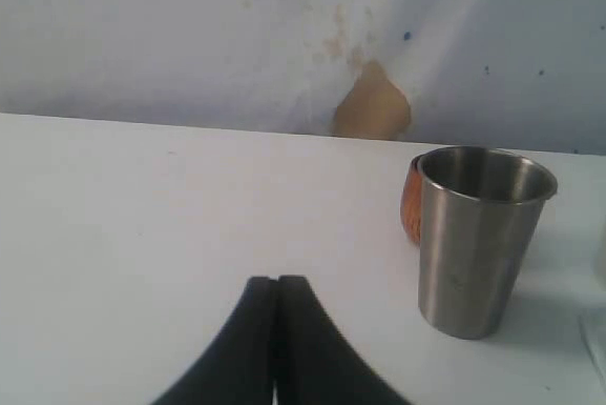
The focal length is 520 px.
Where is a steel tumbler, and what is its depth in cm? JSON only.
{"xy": [480, 243], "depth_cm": 32.5}
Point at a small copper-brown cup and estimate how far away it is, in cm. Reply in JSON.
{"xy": [412, 206], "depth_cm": 44.3}
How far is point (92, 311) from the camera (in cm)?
38.5
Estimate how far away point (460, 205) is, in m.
0.317
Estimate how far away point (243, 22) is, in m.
0.687
